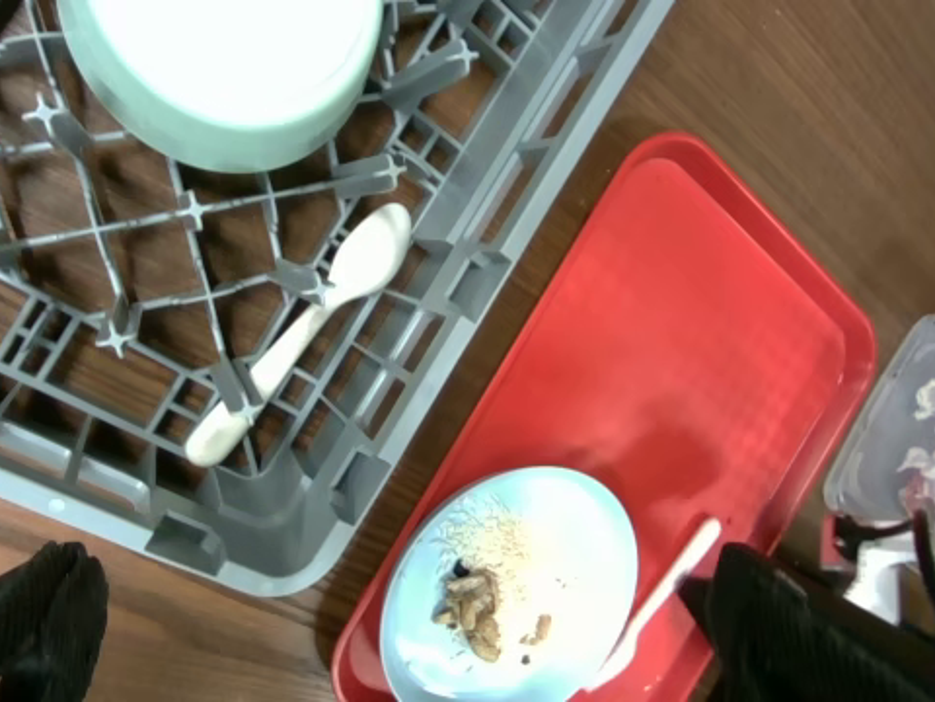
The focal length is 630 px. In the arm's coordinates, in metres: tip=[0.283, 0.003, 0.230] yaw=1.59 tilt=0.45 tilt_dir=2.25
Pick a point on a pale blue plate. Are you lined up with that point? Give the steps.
Pale blue plate: pixel (556, 498)
Where the gripper would land: (233, 334)
Gap right in the image ≈ 0.196 m
Gap up in the image ≈ -0.115 m
Image right, in the arm's axes = (cos(yaw), sin(yaw)) = (cos(1.59), sin(1.59)) = (-0.019, 1.000)
Image up, in the arm's axes = (-sin(yaw), cos(yaw)) = (-1.000, -0.019)
Move = gap right * image right + gap up * image up = 0.196 * (-0.019, 1.000) + (-0.115) * (-1.000, -0.019) = (0.111, 0.198) m
New position = tip + move = (0.283, 0.003) + (0.111, 0.198) = (0.394, 0.201) m
Distance to move = sqrt(0.111^2 + 0.198^2) = 0.227 m
Lined up (within 0.02 m)? 0.227 >= 0.02, so no
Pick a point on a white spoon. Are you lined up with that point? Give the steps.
White spoon: pixel (371, 254)
Where the gripper would land: (233, 334)
Gap right in the image ≈ 0.062 m
Gap up in the image ≈ 0.041 m
Image right, in the arm's axes = (cos(yaw), sin(yaw)) = (cos(1.59), sin(1.59)) = (-0.019, 1.000)
Image up, in the arm's axes = (-sin(yaw), cos(yaw)) = (-1.000, -0.019)
Move = gap right * image right + gap up * image up = 0.062 * (-0.019, 1.000) + 0.041 * (-1.000, -0.019) = (-0.042, 0.061) m
New position = tip + move = (0.283, 0.003) + (-0.042, 0.061) = (0.241, 0.064) m
Distance to move = sqrt((-0.042)^2 + 0.061^2) = 0.074 m
Lined up (within 0.02 m)? 0.074 >= 0.02, so no
